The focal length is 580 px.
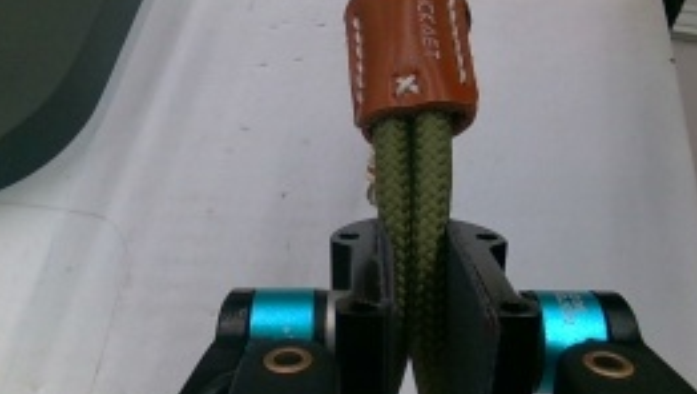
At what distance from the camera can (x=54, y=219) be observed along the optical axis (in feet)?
0.880

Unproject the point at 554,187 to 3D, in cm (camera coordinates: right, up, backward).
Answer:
(10.0, 0.4, -27.8)

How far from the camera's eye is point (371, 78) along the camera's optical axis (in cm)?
9.7

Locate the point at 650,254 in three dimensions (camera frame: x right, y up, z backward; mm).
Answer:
(138, -26, -259)

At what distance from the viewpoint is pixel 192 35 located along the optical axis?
33.2 centimetres

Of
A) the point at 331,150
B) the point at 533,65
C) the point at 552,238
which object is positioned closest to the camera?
the point at 552,238

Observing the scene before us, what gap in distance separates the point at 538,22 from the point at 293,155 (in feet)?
0.546

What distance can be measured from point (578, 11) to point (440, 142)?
29.6 centimetres

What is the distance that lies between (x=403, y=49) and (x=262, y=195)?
0.189 metres

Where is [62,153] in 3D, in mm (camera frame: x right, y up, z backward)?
(-141, 21, -288)

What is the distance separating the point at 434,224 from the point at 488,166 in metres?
0.204

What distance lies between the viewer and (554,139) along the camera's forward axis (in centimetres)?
29.4

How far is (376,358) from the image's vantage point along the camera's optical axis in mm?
72

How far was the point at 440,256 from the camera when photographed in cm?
9.0

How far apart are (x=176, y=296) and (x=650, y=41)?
0.953 ft

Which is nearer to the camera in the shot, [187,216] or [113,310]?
[113,310]

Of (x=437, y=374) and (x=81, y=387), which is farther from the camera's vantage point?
(x=81, y=387)

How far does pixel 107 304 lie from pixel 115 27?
152mm

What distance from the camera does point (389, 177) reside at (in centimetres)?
9.3

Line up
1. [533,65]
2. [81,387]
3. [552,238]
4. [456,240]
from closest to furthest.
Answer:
[456,240] < [81,387] < [552,238] < [533,65]

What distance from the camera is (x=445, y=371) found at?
89 millimetres

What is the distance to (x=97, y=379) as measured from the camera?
0.230 meters

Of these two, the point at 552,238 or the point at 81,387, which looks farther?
the point at 552,238
